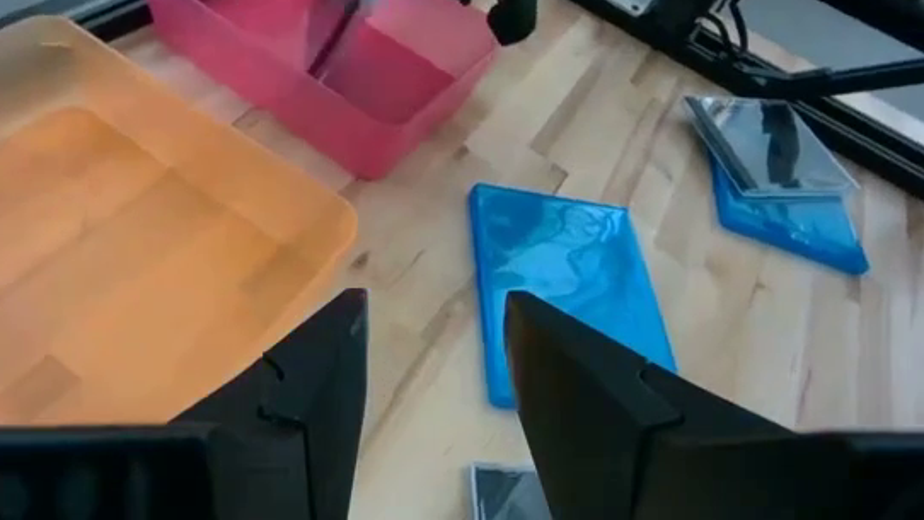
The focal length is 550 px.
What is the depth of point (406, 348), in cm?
37.5
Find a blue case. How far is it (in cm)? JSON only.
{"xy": [807, 227], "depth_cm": 54.3}
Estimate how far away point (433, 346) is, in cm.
38.2
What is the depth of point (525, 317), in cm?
9.3
